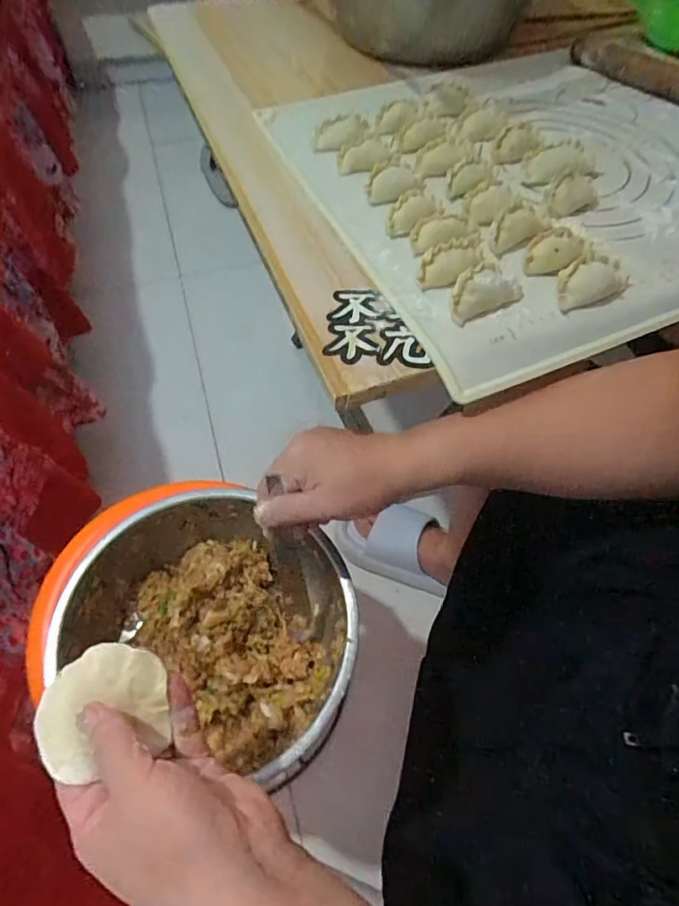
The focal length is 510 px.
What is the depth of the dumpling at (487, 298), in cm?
35.9
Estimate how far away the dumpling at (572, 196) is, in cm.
42.5
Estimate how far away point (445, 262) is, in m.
0.369
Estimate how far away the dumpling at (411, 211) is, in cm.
41.0
